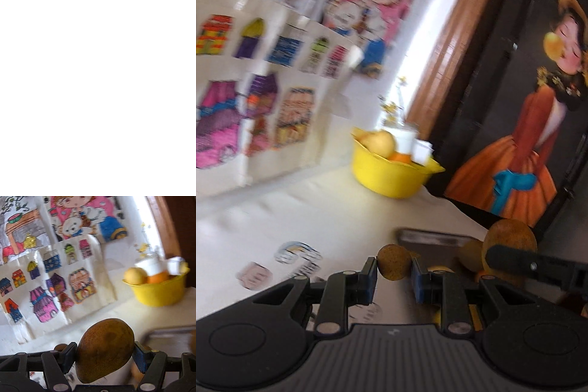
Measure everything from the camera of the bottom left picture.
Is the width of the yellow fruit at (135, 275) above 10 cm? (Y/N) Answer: N
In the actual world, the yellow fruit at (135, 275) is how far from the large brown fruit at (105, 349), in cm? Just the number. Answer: 32
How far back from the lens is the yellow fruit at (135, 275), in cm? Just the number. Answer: 39
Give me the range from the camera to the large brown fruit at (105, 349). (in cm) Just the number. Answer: 11
